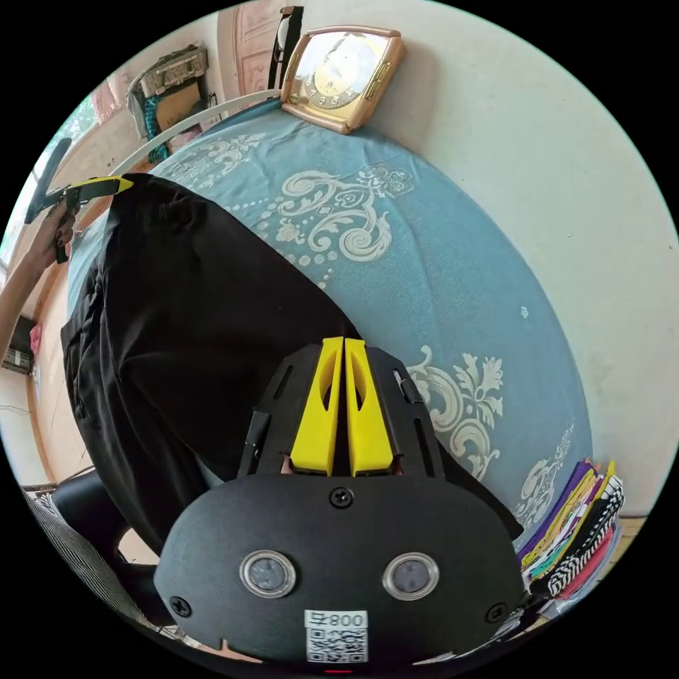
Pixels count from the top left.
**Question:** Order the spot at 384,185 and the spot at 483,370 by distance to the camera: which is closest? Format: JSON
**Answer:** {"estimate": "spot at 483,370"}

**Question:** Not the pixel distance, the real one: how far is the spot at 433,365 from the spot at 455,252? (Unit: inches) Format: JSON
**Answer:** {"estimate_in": 6.8}

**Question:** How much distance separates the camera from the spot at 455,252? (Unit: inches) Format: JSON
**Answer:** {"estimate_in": 9.7}

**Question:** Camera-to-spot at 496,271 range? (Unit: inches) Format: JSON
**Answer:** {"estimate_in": 9.8}

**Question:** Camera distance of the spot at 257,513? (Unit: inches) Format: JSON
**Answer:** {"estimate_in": 1.6}

